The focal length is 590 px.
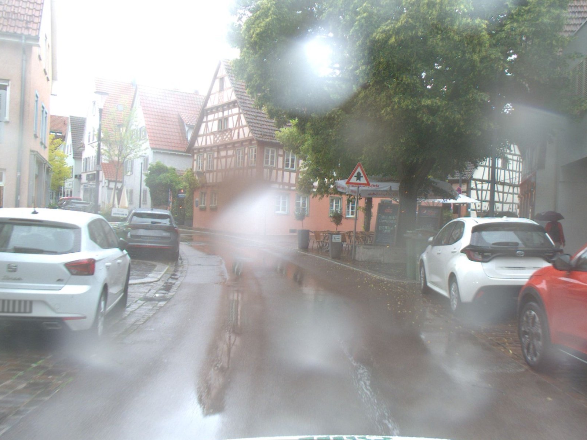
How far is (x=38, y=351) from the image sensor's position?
6.23 meters

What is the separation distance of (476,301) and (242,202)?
1151 inches

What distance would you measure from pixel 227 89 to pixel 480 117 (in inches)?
1083

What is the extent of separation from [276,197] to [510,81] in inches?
889

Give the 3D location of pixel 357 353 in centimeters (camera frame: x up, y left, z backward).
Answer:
(-412, -209, -1919)

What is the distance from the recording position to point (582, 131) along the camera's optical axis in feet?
54.3

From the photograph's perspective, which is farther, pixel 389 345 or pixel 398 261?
pixel 389 345

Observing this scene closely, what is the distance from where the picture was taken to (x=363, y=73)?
40.8 ft

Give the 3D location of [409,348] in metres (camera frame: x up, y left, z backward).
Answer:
(-3.95, -3.72, -18.99)

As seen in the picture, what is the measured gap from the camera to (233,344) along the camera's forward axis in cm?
698

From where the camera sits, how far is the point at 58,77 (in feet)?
91.8

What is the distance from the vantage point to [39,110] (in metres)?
22.8

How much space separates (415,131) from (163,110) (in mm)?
37695

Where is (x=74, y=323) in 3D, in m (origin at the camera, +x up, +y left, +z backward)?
(-1.04, 2.32, -6.36)

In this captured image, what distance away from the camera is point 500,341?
27.9ft

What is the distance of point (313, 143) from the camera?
24.4 metres

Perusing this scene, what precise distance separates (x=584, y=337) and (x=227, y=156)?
114ft

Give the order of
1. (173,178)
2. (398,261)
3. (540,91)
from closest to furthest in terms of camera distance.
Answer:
(540,91)
(398,261)
(173,178)

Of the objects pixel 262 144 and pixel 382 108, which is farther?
pixel 262 144

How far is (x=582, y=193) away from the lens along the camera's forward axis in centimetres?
1836

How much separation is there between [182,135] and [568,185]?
37.8 meters

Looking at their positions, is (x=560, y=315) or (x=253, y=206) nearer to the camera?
(x=560, y=315)

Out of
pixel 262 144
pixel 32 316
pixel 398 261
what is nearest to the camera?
pixel 32 316
